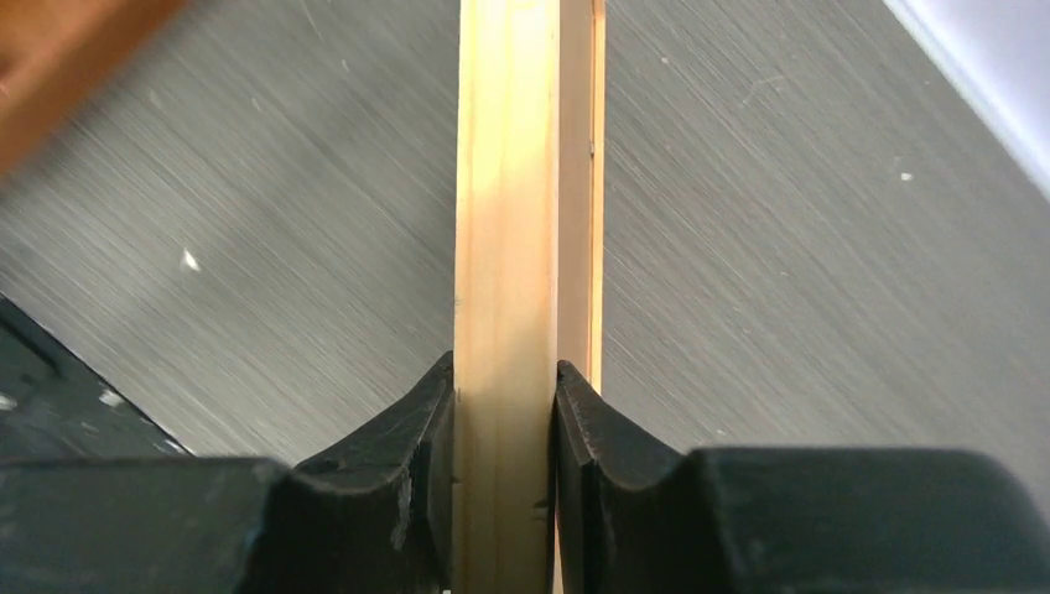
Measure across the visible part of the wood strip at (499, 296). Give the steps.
Real size ≈ 2.1 cm
Opposite edges: (455, 296), (556, 297)
Size in pixels = √((556 - 455)² + (297 - 296)²) = 101 px
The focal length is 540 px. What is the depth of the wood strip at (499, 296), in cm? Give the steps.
Depth = focal length · real size / size in pixels = 540 · 2.1 / 101 = 11.2 cm
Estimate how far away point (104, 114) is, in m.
0.38
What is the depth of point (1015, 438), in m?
0.53
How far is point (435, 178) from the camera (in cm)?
42.3
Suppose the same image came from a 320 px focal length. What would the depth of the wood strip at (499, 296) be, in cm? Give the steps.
Depth = focal length · real size / size in pixels = 320 · 2.1 / 101 = 6.7 cm
